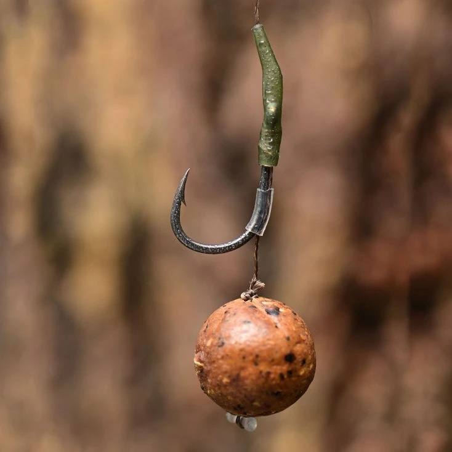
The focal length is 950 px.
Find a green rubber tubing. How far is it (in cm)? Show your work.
Location: (270, 100)
Opposite edges: (261, 24), (272, 165)
Size in the image = sqrt((272 - 261)^2 + (165 - 24)^2) = 141 px
Physical size: about 1.9 cm
Depth = focal length * physical size / size in the image = 950 * 1.9 / 141 = 12.8 cm
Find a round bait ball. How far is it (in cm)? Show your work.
Location: (254, 357)
Opposite edges: (195, 357), (314, 357)
Size in the image = 314 - 195 = 119 px
Physical size: about 1.5 cm
Depth = focal length * physical size / size in the image = 950 * 1.5 / 119 = 12.0 cm
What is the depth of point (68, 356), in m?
0.176
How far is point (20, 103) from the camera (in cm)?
17.6
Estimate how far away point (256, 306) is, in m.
0.124
